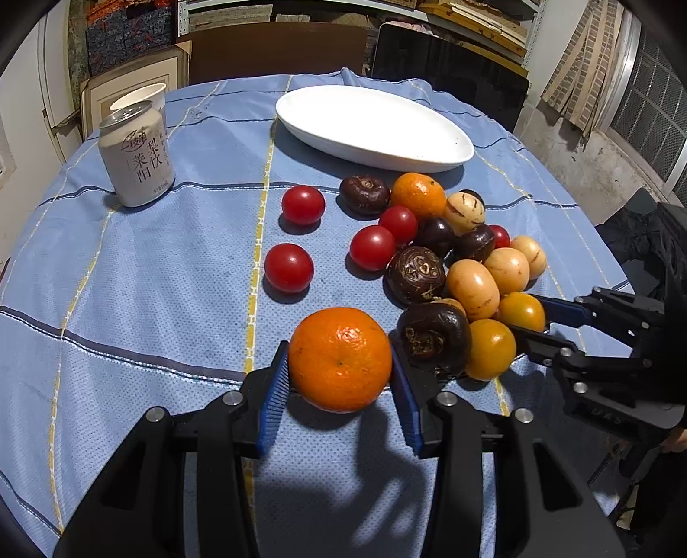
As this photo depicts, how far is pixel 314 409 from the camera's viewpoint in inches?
5.03

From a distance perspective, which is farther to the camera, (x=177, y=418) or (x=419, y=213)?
(x=419, y=213)

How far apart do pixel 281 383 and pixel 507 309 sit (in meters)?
0.149

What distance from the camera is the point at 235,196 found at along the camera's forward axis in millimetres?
209

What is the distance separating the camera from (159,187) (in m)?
0.189

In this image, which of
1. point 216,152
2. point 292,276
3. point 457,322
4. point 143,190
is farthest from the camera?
point 216,152

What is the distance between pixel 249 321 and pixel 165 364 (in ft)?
0.195

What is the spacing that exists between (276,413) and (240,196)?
18.5 cm

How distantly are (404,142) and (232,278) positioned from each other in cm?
27.5

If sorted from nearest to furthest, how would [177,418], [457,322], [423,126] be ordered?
1. [177,418]
2. [457,322]
3. [423,126]

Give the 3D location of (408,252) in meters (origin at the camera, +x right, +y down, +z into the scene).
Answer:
(0.042, -0.018, 0.171)

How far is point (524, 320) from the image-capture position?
0.480ft

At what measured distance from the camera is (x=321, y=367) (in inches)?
3.74

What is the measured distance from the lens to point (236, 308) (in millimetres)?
153

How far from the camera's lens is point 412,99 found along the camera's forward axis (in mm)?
451

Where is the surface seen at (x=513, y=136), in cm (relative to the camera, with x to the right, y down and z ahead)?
(37.6, -31.7, 43.7)

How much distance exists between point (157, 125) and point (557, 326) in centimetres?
39.3

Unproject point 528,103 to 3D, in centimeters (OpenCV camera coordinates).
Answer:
(118.3, -112.2, 109.8)

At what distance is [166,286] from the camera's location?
0.497 ft

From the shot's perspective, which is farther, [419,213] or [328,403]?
[419,213]

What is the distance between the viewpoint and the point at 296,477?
0.342 ft

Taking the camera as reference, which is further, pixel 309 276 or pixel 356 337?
pixel 309 276

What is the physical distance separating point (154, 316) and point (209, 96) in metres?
0.464
